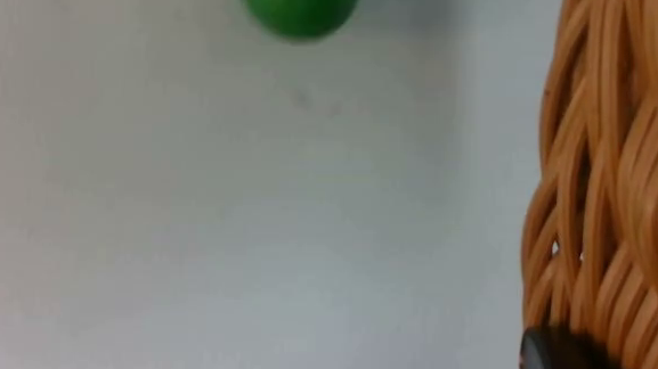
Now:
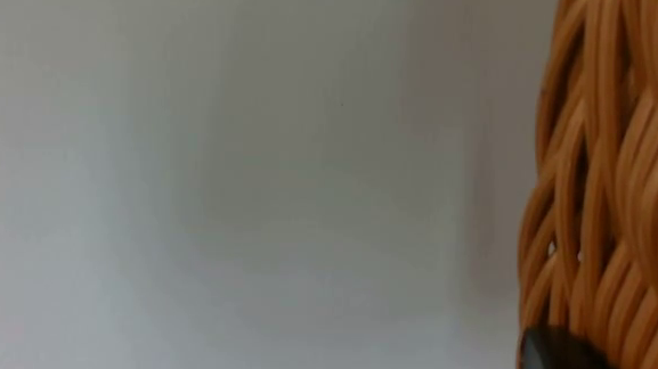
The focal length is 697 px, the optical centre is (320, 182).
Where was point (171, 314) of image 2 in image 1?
out of view
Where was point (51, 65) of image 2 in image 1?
out of view
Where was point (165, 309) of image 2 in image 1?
out of view
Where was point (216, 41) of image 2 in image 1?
out of view
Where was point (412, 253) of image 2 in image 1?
out of view
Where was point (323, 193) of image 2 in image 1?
out of view
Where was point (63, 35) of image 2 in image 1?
out of view
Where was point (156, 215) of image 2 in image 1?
out of view
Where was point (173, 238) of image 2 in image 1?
out of view
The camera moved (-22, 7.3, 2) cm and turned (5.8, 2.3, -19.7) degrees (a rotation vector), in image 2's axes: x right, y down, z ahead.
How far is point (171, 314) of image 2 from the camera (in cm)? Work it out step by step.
Match in image 1: out of view, so can't triangulate
Depth by eye ≈ 20.2 cm
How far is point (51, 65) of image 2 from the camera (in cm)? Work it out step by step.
Match in image 1: out of view, so can't triangulate
Depth by eye ≈ 17.4 cm
